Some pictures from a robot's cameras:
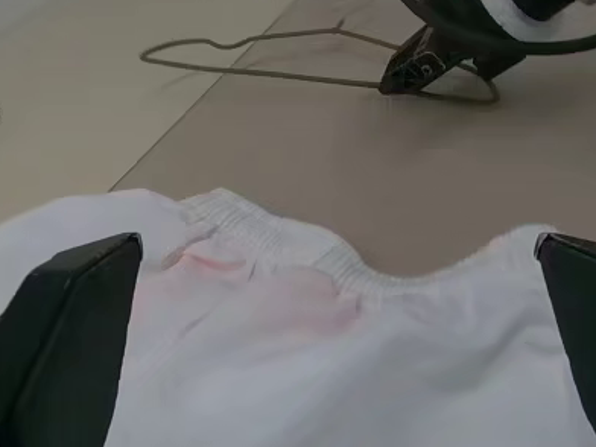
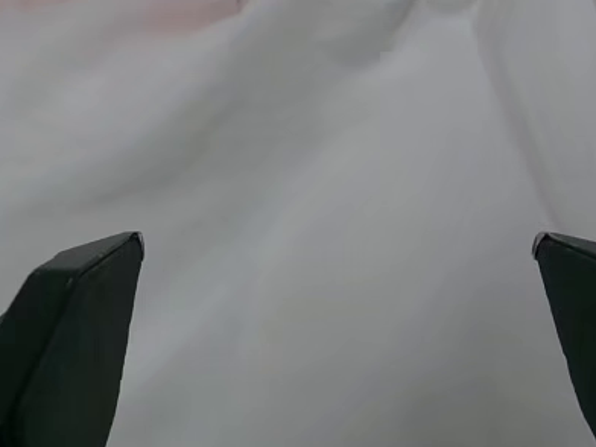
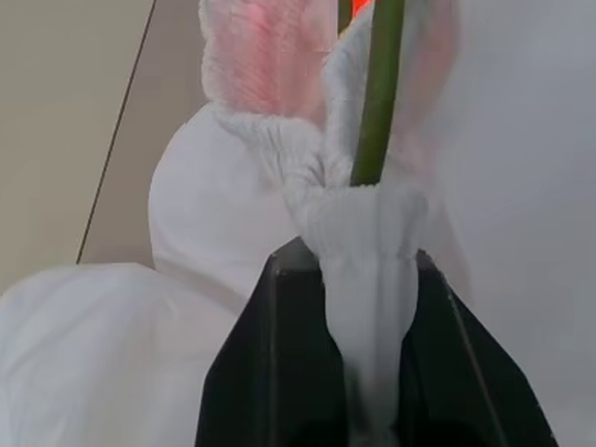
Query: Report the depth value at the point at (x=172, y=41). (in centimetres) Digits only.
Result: 33.4
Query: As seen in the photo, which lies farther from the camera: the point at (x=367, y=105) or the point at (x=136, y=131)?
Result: point at (x=136, y=131)
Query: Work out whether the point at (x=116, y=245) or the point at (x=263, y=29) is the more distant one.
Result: point at (x=116, y=245)
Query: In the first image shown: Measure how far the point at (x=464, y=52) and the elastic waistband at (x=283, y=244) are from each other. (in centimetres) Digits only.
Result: 16.5
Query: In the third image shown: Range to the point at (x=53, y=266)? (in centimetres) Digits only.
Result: 28.4
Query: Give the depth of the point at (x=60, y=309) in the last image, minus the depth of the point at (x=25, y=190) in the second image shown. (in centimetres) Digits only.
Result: 6.0
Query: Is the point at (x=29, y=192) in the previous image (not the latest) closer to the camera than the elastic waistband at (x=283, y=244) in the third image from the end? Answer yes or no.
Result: Yes
